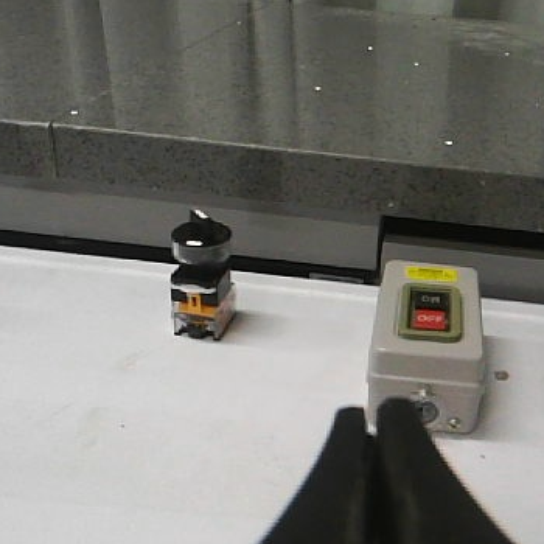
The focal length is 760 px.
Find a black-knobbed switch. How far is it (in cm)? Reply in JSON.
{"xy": [201, 275], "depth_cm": 44.3}
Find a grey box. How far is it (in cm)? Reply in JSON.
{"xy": [425, 347], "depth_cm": 38.1}
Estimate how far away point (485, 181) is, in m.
0.486
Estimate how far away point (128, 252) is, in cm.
55.6
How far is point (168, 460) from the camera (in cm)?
36.9
